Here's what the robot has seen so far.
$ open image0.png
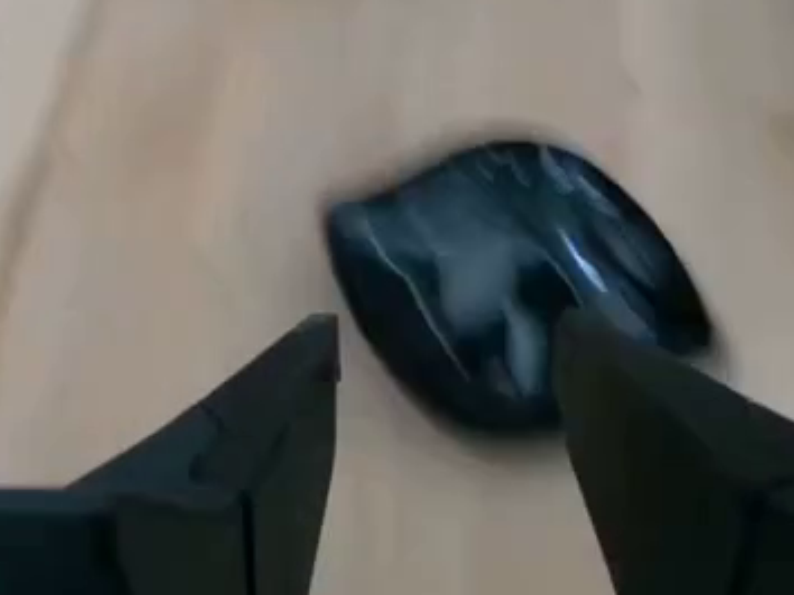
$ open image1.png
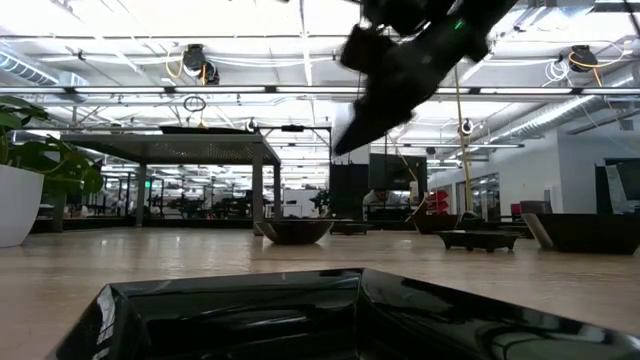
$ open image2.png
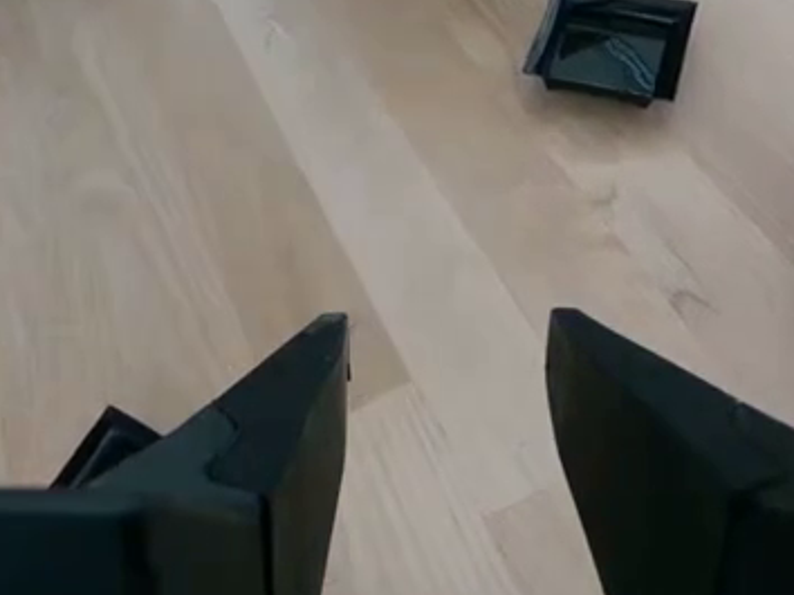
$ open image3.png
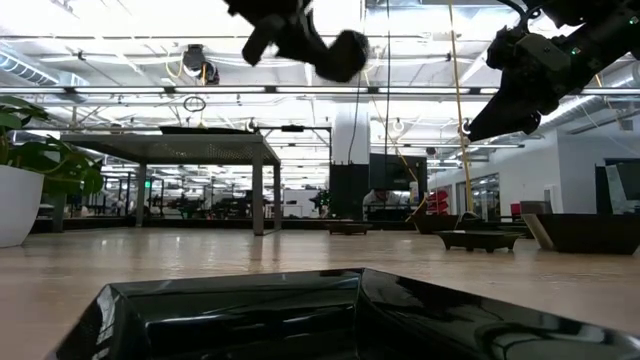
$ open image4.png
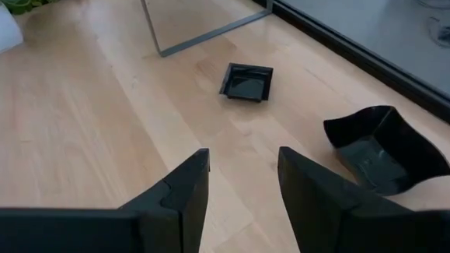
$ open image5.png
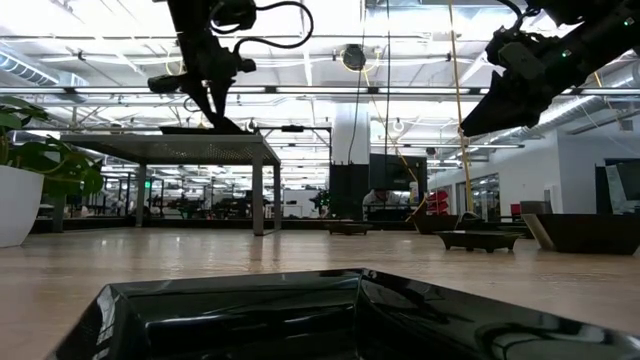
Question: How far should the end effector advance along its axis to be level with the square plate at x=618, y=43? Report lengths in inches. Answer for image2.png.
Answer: About 9.0 inches.

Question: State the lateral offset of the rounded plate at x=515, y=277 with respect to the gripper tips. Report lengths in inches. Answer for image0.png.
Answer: Right by 1.1 inches.

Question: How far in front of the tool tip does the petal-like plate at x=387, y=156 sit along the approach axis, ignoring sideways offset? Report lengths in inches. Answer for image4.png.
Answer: About 5.6 inches.

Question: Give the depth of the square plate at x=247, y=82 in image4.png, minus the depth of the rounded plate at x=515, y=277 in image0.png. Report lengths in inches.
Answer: 5.9 inches.

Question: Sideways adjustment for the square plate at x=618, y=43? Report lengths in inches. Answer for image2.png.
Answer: Right by 3.8 inches.

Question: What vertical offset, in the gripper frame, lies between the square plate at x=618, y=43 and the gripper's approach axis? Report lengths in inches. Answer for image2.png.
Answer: Up by 0.6 inches.

